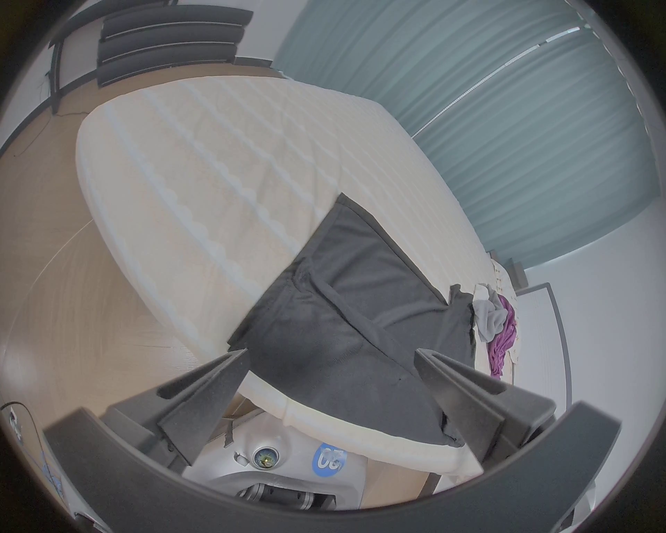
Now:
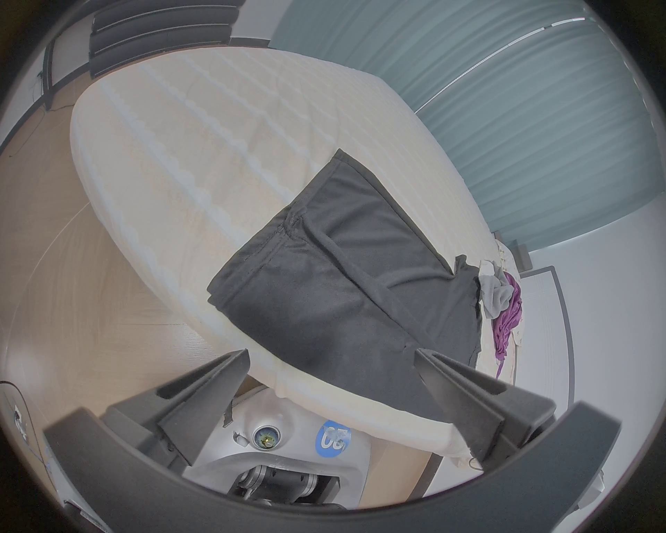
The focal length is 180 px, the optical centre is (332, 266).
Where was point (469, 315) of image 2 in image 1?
[463, 341]
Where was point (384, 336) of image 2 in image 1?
[381, 371]
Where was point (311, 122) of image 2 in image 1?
[315, 164]
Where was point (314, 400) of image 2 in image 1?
[318, 429]
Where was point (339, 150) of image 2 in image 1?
[341, 194]
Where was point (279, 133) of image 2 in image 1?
[285, 179]
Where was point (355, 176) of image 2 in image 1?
[356, 220]
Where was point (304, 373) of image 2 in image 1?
[310, 407]
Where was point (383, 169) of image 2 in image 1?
[382, 207]
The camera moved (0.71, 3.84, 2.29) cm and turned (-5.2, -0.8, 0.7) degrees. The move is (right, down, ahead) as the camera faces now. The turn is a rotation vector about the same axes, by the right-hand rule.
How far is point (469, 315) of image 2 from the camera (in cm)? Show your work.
Match in image 1: (463, 341)
Lens distortion: too large to triangulate
Depth by eye ≈ 42.5 cm
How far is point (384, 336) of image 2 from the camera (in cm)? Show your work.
Match in image 1: (381, 371)
Lens distortion: too large to triangulate
Depth by eye ≈ 22.1 cm
